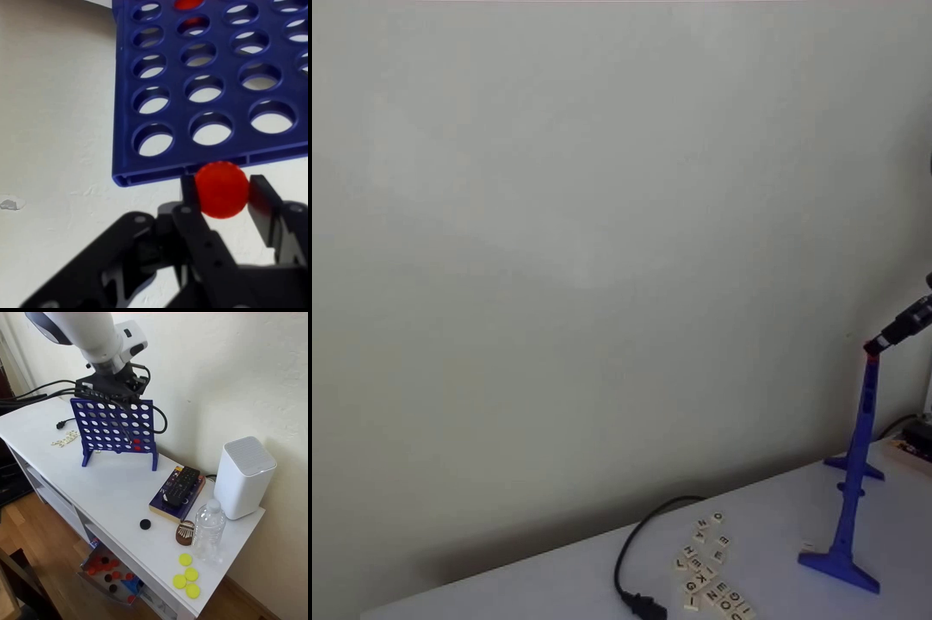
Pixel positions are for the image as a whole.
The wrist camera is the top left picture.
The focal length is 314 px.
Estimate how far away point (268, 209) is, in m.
0.137
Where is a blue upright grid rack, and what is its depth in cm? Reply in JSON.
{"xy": [183, 156], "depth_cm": 17.5}
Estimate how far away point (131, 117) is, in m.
0.197
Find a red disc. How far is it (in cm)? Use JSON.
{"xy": [221, 192], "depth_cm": 16.2}
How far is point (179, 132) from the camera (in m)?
0.184
